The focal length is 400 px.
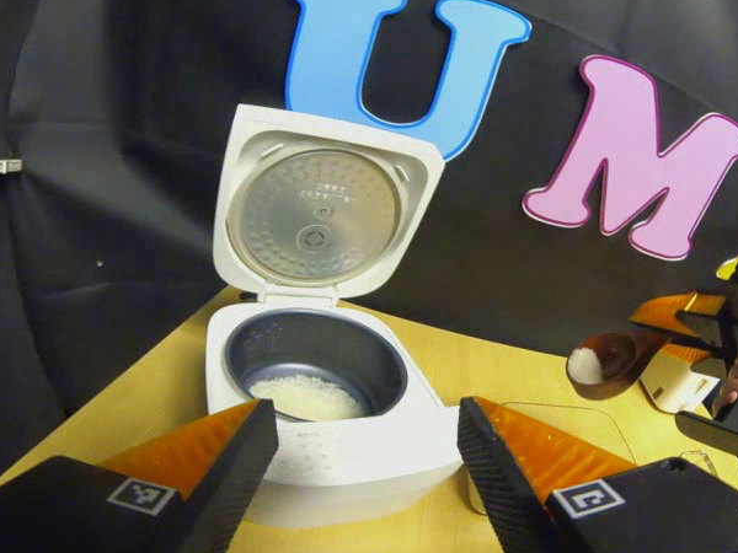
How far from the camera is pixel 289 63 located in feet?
1.569

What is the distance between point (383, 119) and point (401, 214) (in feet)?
0.575

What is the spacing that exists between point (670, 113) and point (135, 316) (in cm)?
108.3

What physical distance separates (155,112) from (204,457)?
66.8 centimetres

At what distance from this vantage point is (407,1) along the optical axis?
403 millimetres

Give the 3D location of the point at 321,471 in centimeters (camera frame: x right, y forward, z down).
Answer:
(-3.5, 25.9, 16.5)

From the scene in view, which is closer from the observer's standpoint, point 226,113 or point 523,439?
point 523,439

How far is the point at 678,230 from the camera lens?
0.526 meters

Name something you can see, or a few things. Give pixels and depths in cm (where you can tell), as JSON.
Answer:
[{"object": "white rice cooker", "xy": [347, 466], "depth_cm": 26.8}, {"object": "brown wooden spoon", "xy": [610, 358]}]

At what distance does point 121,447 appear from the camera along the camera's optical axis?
1.177 ft

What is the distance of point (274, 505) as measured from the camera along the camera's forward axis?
0.284 metres

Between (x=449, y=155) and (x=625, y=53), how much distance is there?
32.6cm

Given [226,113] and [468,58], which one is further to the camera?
[226,113]

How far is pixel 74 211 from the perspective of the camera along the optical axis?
0.572m

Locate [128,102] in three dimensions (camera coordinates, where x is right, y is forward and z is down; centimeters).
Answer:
(-43.0, 53.8, -33.5)

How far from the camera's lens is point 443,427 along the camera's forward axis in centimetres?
32.1

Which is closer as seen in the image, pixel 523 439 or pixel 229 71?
pixel 523 439

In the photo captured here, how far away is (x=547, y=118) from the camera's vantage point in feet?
1.549
